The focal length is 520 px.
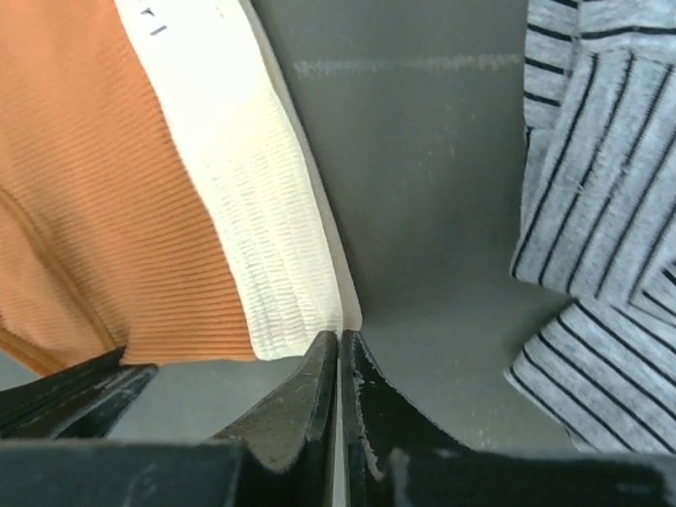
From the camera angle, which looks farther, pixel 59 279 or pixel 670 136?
pixel 59 279

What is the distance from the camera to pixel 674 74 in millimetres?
93

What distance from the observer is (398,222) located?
137 mm

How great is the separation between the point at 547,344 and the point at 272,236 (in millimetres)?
79

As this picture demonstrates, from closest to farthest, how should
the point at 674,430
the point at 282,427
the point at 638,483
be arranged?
the point at 638,483, the point at 282,427, the point at 674,430

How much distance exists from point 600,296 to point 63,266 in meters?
0.184

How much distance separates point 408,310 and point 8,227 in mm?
163

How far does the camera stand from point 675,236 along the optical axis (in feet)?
0.320

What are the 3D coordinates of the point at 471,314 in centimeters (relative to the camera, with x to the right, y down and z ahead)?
(3.5, 1.6, 13.8)

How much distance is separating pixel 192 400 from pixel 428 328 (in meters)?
0.106

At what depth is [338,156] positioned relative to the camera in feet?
0.453

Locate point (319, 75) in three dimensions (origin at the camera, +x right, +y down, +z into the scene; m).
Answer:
(-0.005, -0.044, 0.132)

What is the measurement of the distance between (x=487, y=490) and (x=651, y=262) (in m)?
0.087

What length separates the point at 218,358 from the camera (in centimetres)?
17.3

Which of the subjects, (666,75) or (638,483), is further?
(666,75)

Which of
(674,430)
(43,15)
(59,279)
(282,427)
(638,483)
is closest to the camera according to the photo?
(638,483)

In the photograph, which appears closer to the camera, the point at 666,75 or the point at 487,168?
the point at 666,75

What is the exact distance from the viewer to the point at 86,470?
0.033 metres

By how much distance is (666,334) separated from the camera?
0.377 ft

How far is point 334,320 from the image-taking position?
148mm

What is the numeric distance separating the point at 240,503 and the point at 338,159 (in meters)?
0.114

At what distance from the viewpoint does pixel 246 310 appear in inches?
6.29

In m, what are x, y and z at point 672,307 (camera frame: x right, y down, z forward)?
(0.069, 0.011, 0.104)
